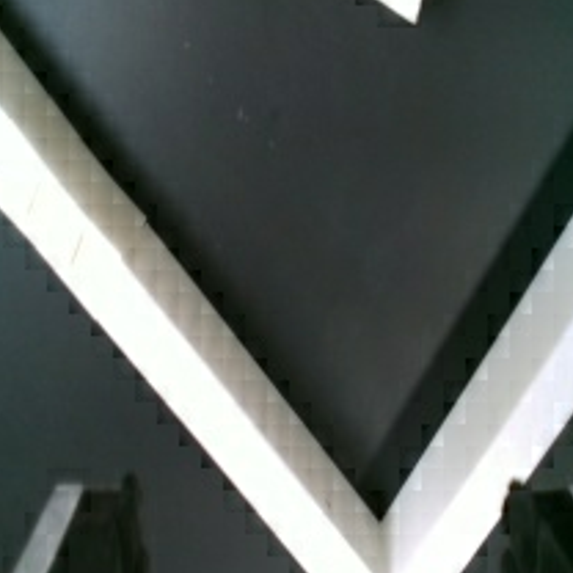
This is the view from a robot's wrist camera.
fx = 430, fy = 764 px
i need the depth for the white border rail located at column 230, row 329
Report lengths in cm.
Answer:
21.2 cm.
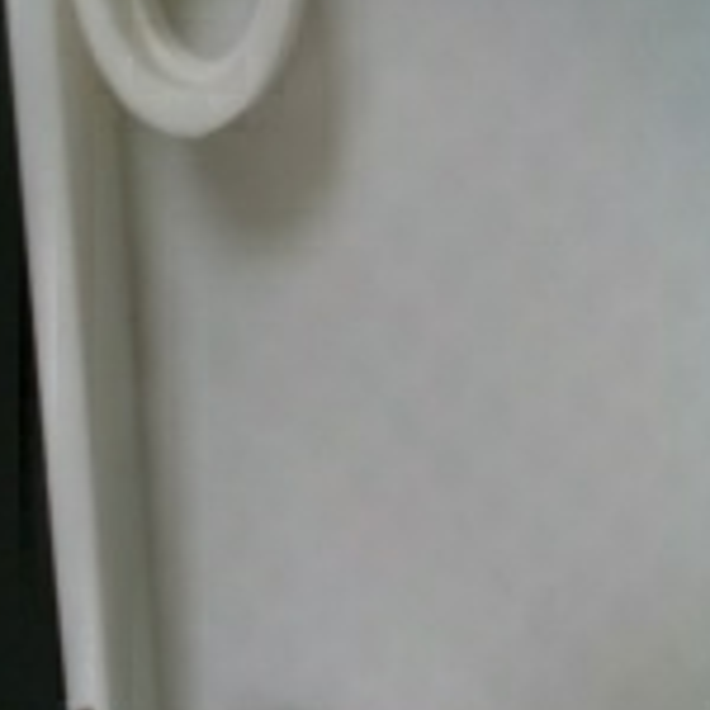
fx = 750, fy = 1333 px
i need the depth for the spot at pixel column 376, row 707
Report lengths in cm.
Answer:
15.0 cm.
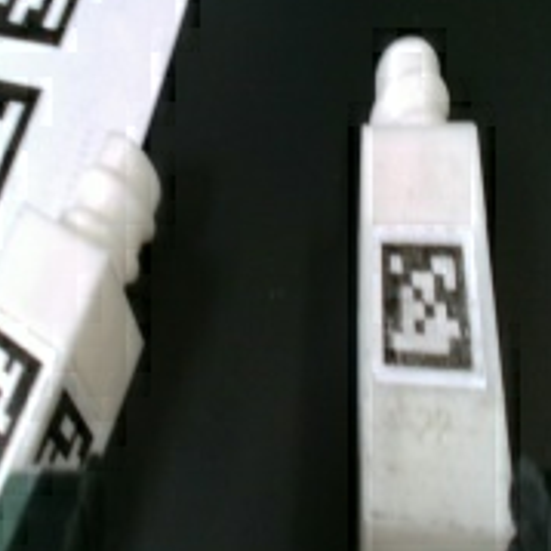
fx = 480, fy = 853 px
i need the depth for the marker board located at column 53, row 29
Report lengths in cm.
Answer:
21.1 cm.
